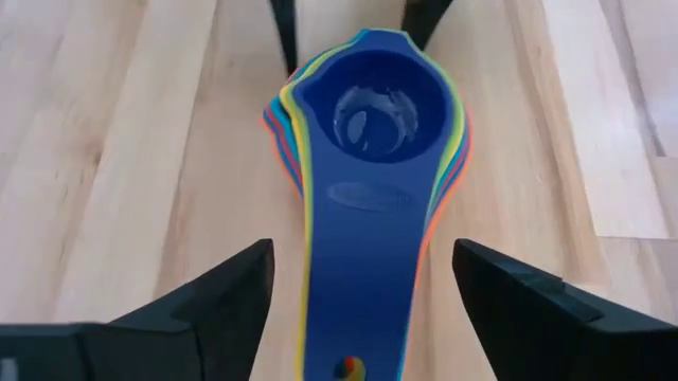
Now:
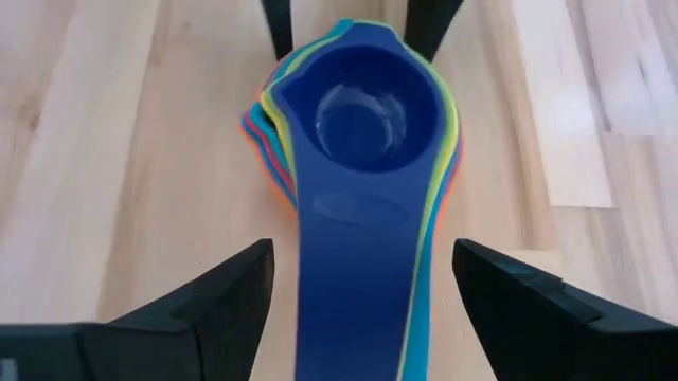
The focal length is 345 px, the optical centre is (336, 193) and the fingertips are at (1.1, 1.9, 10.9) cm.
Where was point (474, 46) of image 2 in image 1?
[510, 73]
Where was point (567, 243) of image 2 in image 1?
[615, 276]
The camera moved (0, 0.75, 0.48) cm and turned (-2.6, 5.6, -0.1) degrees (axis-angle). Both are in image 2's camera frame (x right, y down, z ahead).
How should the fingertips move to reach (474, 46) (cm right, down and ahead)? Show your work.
In image 1: (510, 73)
Lens distortion: small, but there's too little parallax to triangulate reliably
Estimated depth ≈ 22.7 cm
Right of the camera = (x − centre x) × depth ÷ focal length = (474 − 336) × 22.7 ÷ 345 = 9.1 cm
Down from the camera = (y − centre y) × depth ÷ focal length = (46 − 193) × 22.7 ÷ 345 = -9.7 cm
From the fingertips = (right, down, depth) − fingertips = (9.1, -9.7, 22.7) − (1.1, 1.9, 10.9) = (8.0, -11.6, 11.8) cm
Is that point where the fingertips would close? no
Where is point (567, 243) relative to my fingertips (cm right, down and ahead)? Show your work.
In image 1: (615, 276)
Lens distortion: small
Without the rotation = (615, 276) rotated by (2.6, -5.6, 0.1) degrees = (561, 255)
Disparity in y = 255 − 243 = 12 px
Pixels from centre = 255 − 193 = 62 px
Depth = (focal length × move down − pixels from centre × move ahead) ÷ disparity = (345 × 0.75 − 62 × 0.48) ÷ 12 = (258.75 − 29.76) ÷ 12 = 228.99 ÷ 12 = 19.1 cm
Right of the camera = (x − centre x) × depth ÷ focal length = (567 − 336) × 19.1 ÷ 345 = 12.8 cm
Down from the camera = (y − centre y) × depth ÷ focal length = (243 − 193) × 19.1 ÷ 345 = 2.8 cm
From the fingertips = (right, down, depth) − fingertips = (12.8, 2.8, 19.1) − (1.1, 1.9, 10.9) = (11.7, 0.9, 8.2) cm
Is that point where the fingertips would close? no
